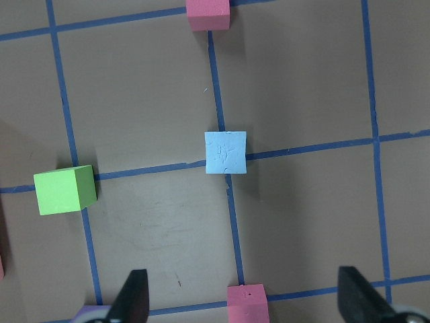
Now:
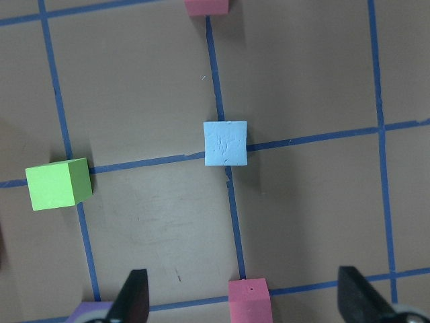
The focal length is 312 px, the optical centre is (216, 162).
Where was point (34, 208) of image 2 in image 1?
[41, 213]
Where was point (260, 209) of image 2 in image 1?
[258, 216]
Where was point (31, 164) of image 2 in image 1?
[39, 170]
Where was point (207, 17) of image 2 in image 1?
[209, 32]
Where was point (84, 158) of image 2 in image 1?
[90, 165]
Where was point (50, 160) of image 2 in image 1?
[56, 167]
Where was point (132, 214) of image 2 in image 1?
[135, 220]
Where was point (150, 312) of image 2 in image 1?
[150, 316]
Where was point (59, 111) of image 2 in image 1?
[66, 120]
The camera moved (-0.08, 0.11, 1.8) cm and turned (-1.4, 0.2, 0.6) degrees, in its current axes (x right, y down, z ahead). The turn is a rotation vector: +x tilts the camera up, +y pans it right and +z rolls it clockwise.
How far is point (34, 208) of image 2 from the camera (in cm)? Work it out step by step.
In image 1: (41, 213)
Lens distortion: small
With the camera's turn undone = (41, 213) rotated by (1.4, -0.2, -0.6) degrees = (41, 207)
Shift in x = 41 - 34 = 7 px, too small to triangulate
Depth by eye: about 42.6 cm
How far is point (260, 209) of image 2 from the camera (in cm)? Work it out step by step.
In image 1: (258, 216)
Lens distortion: small
With the camera's turn undone = (258, 216) rotated by (1.4, -0.2, -0.6) degrees = (257, 208)
Shift in x = 257 - 260 = -3 px, too small to triangulate
Depth by eye: about 48.8 cm
